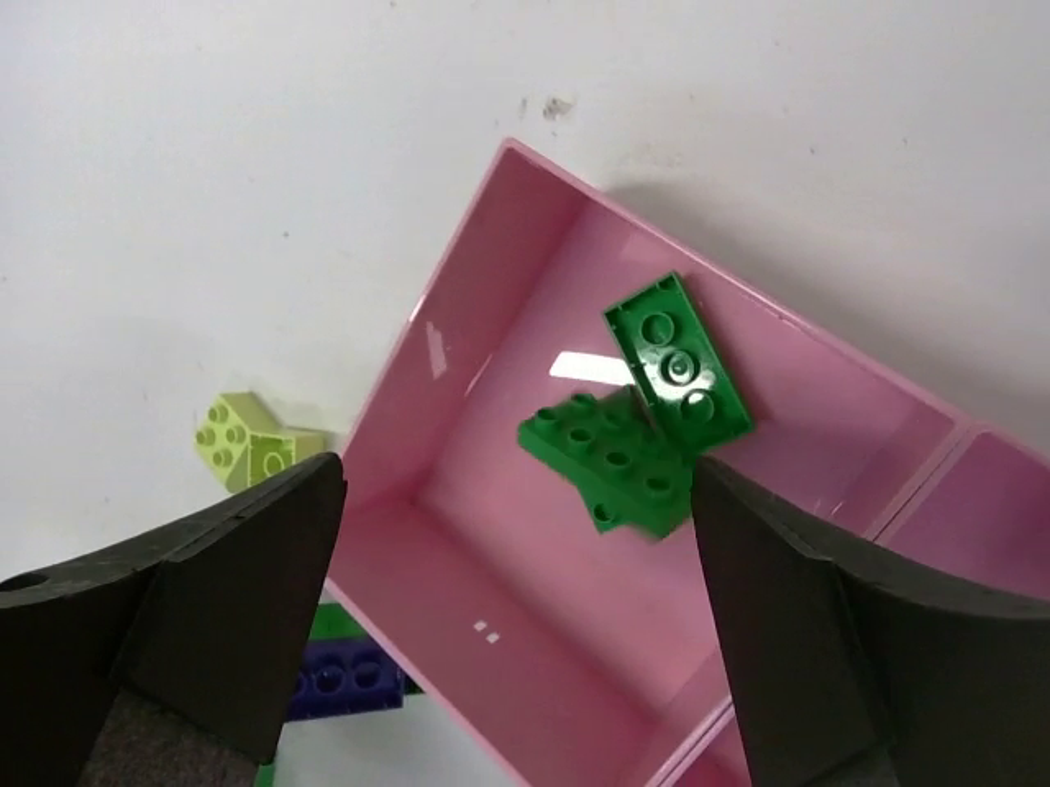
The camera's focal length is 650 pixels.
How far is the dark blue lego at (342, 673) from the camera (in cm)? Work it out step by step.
Actual size ≈ 3.4 cm
Edge pixels: (339, 639), (347, 714)
Size in the image = √((347 − 339)² + (714 − 639)²) = 75 px
Depth = focal length × actual size ÷ size in the image = 650 × 3.4 ÷ 75 = 29.5 cm
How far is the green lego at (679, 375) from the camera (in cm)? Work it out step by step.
Actual size ≈ 6.2 cm
Edge pixels: (638, 292), (714, 444)
Size in the image = √((714 − 638)² + (444 − 292)²) = 170 px
Depth = focal length × actual size ÷ size in the image = 650 × 6.2 ÷ 170 = 23.7 cm
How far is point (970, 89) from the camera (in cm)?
20.5
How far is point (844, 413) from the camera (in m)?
0.22
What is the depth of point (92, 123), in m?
0.40
